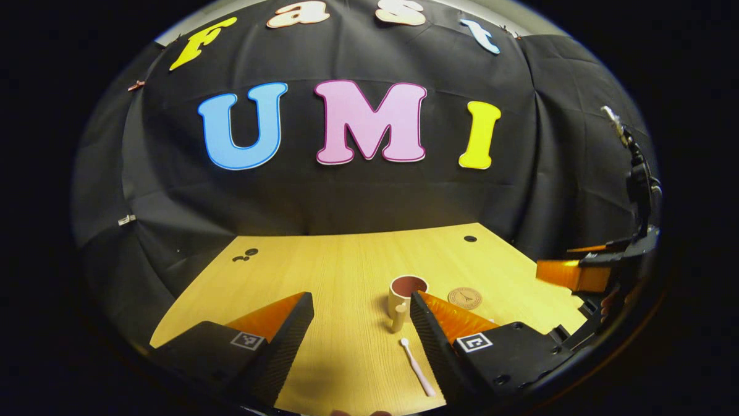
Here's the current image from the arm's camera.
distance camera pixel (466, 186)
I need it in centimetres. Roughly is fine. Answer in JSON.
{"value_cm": 68}
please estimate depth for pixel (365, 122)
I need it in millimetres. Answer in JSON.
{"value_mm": 539}
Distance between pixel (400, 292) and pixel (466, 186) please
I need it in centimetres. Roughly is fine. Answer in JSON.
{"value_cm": 52}
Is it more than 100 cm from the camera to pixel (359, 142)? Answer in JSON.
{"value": false}
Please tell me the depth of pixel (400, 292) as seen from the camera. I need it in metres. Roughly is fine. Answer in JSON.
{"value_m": 0.37}
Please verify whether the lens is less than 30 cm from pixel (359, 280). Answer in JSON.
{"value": false}
